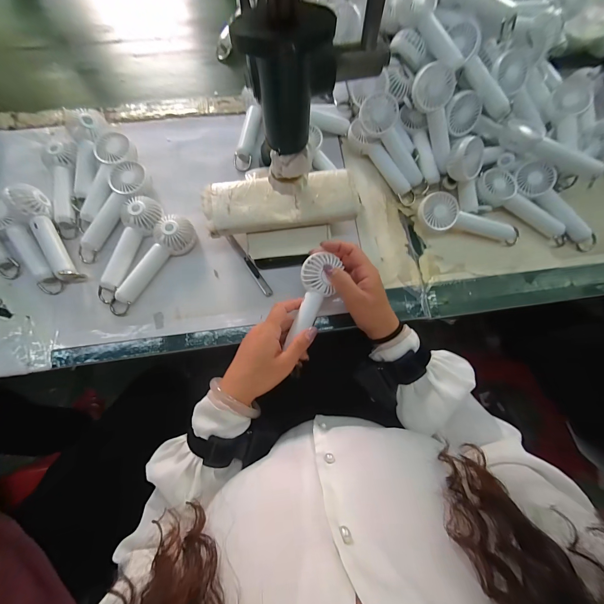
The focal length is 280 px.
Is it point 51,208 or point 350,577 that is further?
point 51,208

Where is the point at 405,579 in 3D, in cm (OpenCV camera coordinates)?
(6.1, 16.2, 16.3)

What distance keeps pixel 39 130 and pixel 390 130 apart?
587 mm

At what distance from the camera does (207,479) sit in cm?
30.3

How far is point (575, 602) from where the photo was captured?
0.436 feet

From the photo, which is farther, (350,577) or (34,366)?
(34,366)

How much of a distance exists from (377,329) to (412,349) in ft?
0.158

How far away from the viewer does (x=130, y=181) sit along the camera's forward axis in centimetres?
42.1

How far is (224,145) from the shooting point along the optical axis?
0.488m

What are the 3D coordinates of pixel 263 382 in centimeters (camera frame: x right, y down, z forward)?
(-4.4, 9.4, 32.3)

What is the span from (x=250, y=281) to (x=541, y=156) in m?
0.491

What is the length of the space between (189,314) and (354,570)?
1.109 feet

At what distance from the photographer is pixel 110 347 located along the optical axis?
0.384m

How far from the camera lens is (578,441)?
587 millimetres

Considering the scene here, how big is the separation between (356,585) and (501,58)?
63.2 cm

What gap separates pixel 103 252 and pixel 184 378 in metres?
0.448

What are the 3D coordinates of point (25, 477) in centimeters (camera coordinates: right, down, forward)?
(-50.1, 31.8, 50.3)

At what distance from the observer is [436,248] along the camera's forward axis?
437mm

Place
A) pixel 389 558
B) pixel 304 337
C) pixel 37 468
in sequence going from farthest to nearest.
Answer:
pixel 37 468
pixel 304 337
pixel 389 558

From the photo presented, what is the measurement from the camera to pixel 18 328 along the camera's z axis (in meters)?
0.386

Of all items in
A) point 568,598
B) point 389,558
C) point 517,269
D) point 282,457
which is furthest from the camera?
point 517,269

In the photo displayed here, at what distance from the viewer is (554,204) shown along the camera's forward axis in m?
0.435

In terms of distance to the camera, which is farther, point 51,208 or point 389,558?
point 51,208
